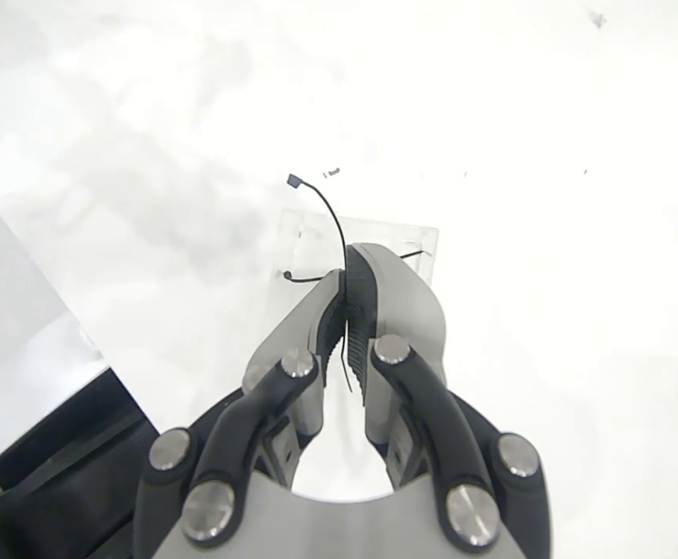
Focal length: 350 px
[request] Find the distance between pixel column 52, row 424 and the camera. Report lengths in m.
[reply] 0.592 m
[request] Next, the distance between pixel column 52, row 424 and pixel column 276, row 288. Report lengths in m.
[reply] 0.603 m
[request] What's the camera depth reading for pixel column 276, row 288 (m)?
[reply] 0.243 m
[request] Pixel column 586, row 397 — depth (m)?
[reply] 0.219 m
